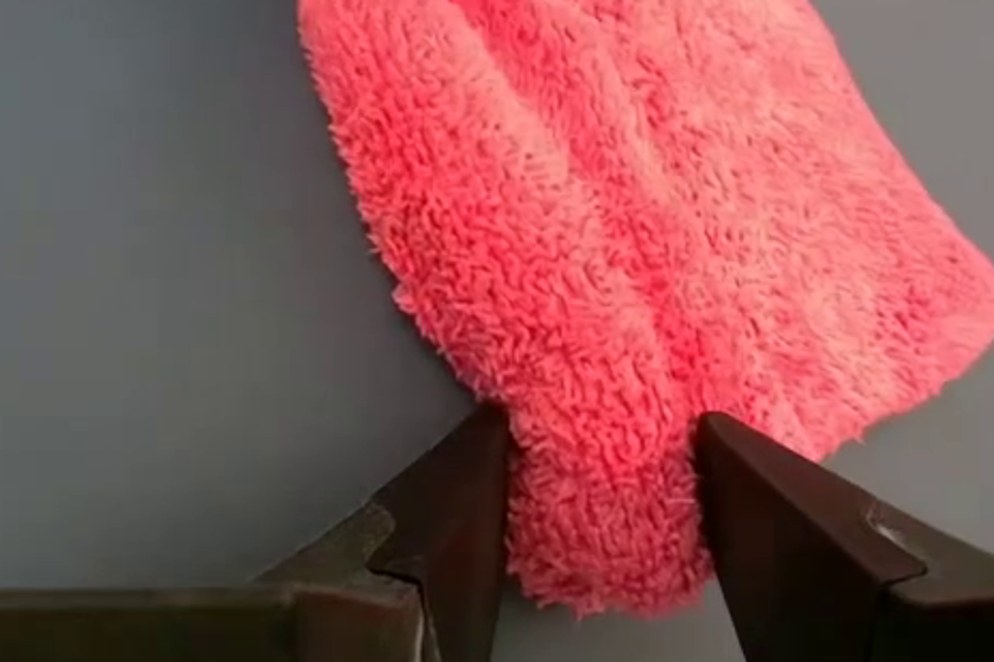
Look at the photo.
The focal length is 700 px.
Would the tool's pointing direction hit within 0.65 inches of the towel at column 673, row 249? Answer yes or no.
No

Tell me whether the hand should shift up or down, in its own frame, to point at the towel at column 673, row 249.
Up

